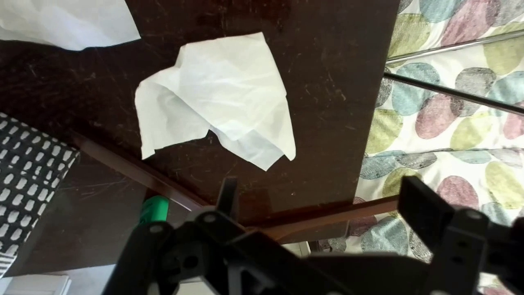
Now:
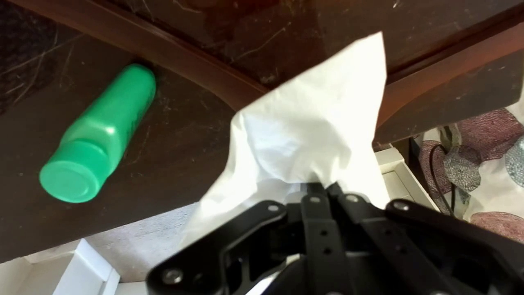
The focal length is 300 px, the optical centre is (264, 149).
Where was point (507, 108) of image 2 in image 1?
hidden
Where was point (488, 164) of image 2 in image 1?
[351, 239]
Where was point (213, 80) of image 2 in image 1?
[198, 208]
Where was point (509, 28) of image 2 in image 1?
[339, 213]
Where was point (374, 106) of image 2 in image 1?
hidden
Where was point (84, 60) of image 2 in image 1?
[134, 189]
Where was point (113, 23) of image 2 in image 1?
[158, 182]
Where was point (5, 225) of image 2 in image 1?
[31, 255]
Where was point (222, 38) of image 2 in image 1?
[208, 192]
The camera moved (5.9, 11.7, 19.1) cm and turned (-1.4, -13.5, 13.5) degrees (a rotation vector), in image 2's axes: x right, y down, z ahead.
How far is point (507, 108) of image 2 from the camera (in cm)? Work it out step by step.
Match in image 1: hidden, so can't triangulate
Estimated depth ≈ 55.5 cm
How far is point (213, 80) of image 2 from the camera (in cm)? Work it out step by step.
Match in image 1: (198, 208)
Lens distortion: small
Without the rotation = (198, 208) rotated by (1.4, 13.5, -13.5) degrees = (284, 205)
Shift in y = 205 − 80 = 125 px
Pixels from centre = 205 − 149 = 56 px
Depth = (focal length × move down − pixels from centre × move ahead) ÷ shift = (300 × 11.7 − 56 × 19.1) ÷ 125 = (3510 − 1069.6) ÷ 125 = 2440.4 ÷ 125 = 19.5 cm
